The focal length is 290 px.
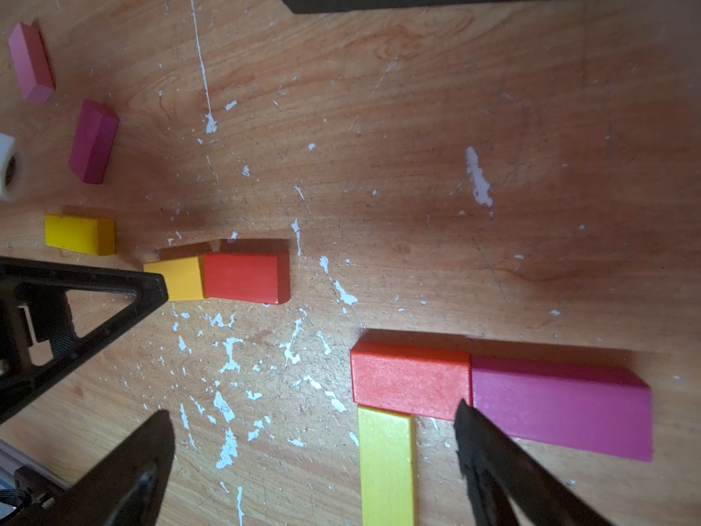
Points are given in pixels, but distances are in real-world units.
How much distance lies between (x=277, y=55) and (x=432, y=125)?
105 millimetres

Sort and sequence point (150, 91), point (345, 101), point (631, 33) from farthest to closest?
1. point (150, 91)
2. point (345, 101)
3. point (631, 33)

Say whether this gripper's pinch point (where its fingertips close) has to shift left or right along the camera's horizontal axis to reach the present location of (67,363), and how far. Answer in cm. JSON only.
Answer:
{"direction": "left", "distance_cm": 12.4}

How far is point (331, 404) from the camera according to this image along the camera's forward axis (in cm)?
18.9

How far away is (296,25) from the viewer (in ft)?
0.561

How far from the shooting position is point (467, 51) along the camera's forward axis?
0.145m

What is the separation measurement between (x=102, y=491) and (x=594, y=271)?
18.2 centimetres

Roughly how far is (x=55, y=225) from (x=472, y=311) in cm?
36.2

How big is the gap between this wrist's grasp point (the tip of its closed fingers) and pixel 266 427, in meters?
0.139

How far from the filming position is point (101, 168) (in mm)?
238

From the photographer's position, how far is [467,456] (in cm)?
9.7

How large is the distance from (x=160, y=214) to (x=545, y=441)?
0.908ft

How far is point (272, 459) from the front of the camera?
0.210 meters

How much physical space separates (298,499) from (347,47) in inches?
10.71

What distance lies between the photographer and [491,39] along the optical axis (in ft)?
0.465

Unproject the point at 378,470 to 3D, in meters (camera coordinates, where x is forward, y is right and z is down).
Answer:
(0.167, 0.014, 0.106)

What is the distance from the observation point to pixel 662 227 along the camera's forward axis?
0.431 ft

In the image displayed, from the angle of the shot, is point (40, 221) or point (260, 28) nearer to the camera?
point (260, 28)

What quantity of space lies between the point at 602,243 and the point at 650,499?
103 mm

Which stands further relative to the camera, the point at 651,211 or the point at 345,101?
the point at 345,101

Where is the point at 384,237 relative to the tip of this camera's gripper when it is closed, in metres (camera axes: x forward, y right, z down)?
(0.072, 0.029, -0.062)

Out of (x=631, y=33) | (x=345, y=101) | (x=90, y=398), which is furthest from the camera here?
(x=90, y=398)

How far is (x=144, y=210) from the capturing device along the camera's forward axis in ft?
0.757

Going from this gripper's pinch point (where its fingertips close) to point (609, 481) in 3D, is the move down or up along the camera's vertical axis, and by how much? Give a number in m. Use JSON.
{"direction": "down", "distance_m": 0.041}

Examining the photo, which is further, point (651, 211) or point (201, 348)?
point (201, 348)

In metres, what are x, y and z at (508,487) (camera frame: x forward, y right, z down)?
(0.077, 0.037, 0.050)

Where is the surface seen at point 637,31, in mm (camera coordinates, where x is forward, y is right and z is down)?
(127, 110, -84)
